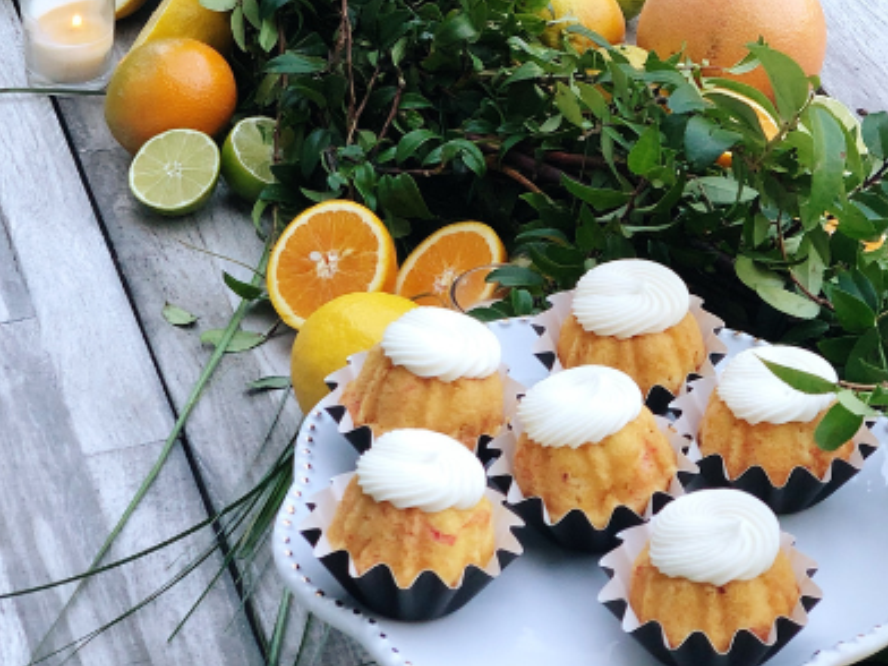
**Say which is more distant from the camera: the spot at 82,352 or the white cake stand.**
The spot at 82,352.

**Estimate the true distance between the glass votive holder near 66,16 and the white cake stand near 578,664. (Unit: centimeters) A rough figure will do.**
About 56 centimeters.

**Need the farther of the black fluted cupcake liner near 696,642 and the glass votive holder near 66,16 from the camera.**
The glass votive holder.

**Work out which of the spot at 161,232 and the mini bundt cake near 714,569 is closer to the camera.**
The mini bundt cake near 714,569.

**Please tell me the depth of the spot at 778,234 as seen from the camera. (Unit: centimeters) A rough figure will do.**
About 141 centimeters.

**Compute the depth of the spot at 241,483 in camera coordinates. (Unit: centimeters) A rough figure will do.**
About 140 centimeters.

